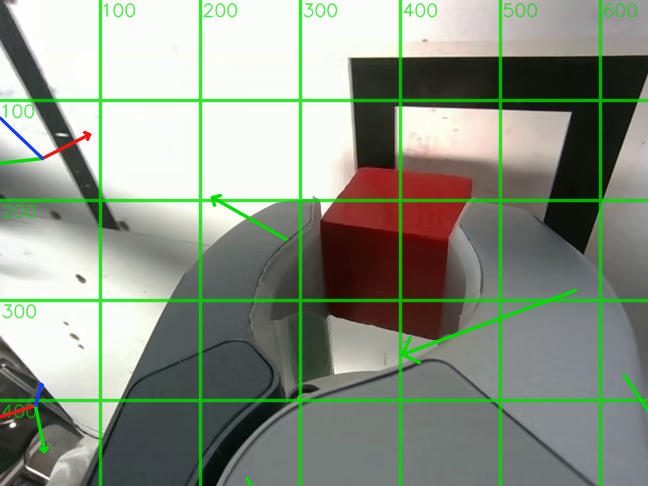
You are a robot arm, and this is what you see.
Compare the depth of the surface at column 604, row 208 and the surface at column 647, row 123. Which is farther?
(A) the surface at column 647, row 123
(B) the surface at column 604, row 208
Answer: B
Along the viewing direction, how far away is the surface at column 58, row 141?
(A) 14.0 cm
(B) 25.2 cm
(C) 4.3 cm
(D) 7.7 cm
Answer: B
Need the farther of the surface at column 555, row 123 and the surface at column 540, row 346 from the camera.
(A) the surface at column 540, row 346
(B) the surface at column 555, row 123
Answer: B
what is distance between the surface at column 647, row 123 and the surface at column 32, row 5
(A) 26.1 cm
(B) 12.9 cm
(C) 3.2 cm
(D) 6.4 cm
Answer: A
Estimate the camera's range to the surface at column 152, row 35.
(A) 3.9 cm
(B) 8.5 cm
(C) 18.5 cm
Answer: C
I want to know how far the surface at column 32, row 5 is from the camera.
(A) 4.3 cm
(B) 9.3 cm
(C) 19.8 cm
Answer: C
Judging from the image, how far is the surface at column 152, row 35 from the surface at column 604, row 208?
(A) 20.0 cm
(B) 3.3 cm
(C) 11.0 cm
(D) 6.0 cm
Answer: A
